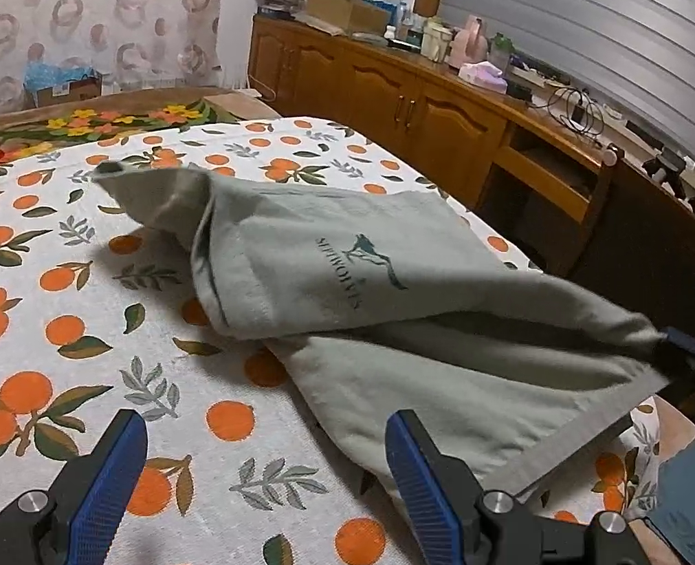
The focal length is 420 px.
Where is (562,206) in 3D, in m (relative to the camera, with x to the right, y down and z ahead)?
(0.624, -0.222, 1.089)

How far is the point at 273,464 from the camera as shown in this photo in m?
0.16

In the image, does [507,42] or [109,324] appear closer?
[109,324]

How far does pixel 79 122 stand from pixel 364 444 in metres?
1.22

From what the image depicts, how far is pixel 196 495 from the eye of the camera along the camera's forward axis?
138 millimetres

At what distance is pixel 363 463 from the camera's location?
159mm

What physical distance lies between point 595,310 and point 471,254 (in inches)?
4.54

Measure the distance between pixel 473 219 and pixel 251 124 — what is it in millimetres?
240

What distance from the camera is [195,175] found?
0.20 metres

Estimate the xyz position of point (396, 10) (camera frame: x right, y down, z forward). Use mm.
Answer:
(281, -1220, 1626)

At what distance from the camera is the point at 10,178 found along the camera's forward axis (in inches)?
10.03

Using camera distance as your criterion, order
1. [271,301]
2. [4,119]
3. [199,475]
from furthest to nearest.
[4,119], [271,301], [199,475]

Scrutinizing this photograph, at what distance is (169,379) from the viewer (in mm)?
173

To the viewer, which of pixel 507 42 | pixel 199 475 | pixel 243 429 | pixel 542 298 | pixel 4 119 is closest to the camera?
pixel 199 475

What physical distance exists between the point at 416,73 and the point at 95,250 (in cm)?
138.2

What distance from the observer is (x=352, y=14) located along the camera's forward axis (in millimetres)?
1517

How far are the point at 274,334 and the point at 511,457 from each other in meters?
0.12

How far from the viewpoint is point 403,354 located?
0.20 m

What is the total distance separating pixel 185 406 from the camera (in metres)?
0.17

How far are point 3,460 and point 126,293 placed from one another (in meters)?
0.11

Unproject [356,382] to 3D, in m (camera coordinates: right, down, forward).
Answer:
(0.004, 0.043, 0.180)

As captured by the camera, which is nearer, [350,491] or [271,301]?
[350,491]

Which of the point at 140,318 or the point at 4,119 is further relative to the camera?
the point at 4,119
